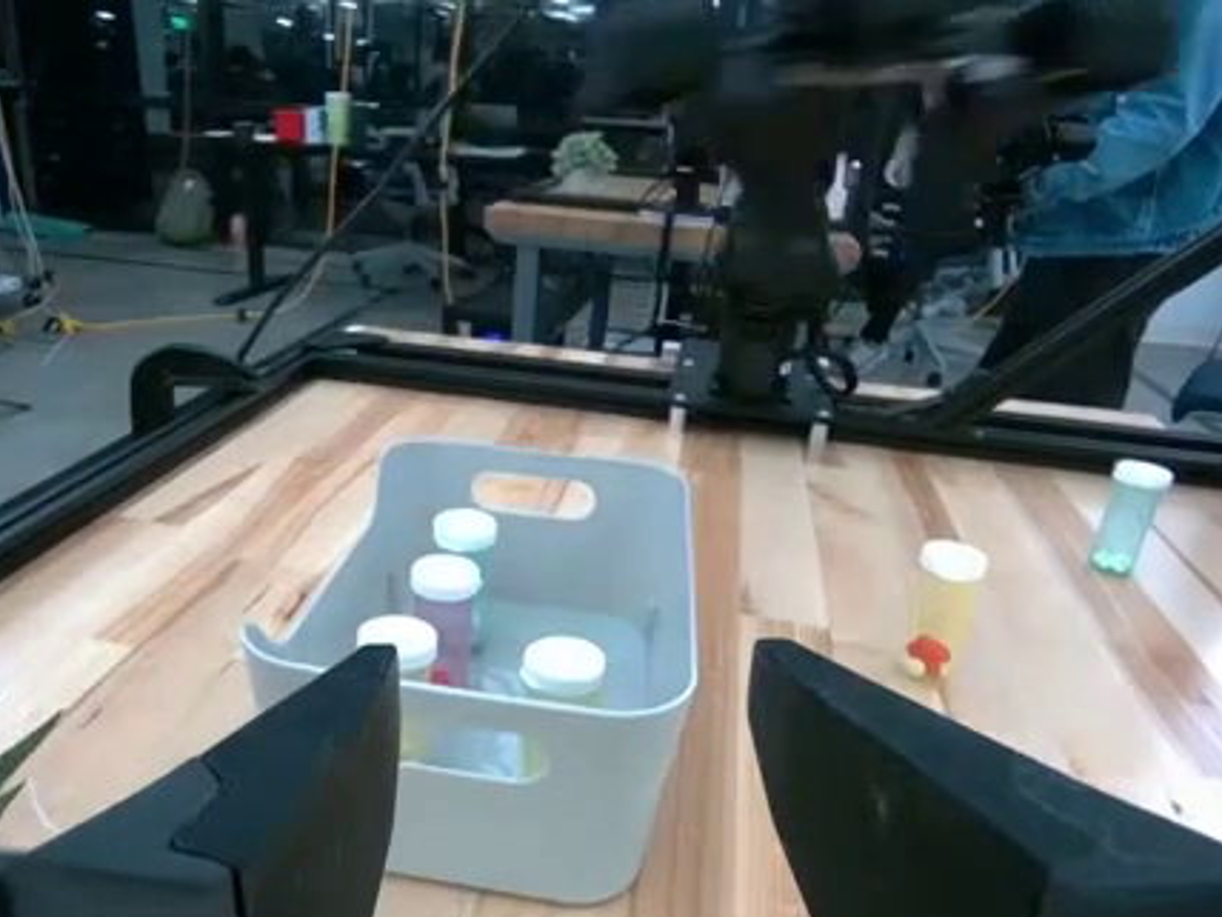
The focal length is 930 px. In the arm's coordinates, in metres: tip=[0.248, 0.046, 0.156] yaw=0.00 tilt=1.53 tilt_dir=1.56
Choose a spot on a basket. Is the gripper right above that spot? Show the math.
Basket: at (535, 829)
Where the gripper would land: below the image
Gap right in the image ≈ 0.010 m
Gap up in the image ≈ 0.136 m
Image right, in the arm's axes = (cos(yaw), sin(yaw)) = (cos(0.00), sin(0.00)) = (1.000, 0.000)
Image up, in the arm's axes = (-sin(yaw), cos(yaw)) = (0.000, 1.000)
Move = gap right × image right + gap up × image up = 0.010 × (1.000, 0.000) + 0.136 × (0.000, 1.000) = (0.010, 0.136) m
Target = tip + move = (0.248, 0.046) + (0.010, 0.136) = (0.258, 0.182) m
Distance to move = √(0.010² + 0.136²) = 0.136 m
Lined up (within 0.02 m)? 0.136 ≥ 0.02, so no
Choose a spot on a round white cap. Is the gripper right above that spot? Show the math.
Round white cap: at (466, 529)
Where the gripper would land: below the image
Gap right in the image ≈ -0.019 m
Gap up in the image ≈ 0.310 m
Image right, in the arm's axes = (cos(yaw), sin(yaw)) = (cos(0.00), sin(0.00)) = (1.000, 0.000)
Image up, in the arm's axes = (-sin(yaw), cos(yaw)) = (0.000, 1.000)
Move = gap right × image right + gap up × image up = -0.019 × (1.000, 0.000) + 0.310 × (0.000, 1.000) = (-0.019, 0.310) m
Target = tip + move = (0.248, 0.046) + (-0.019, 0.310) = (0.229, 0.356) m
Distance to move = √((-0.019)² + 0.310²) = 0.311 m
Lined up (within 0.02 m)? 0.311 ≥ 0.02, so no
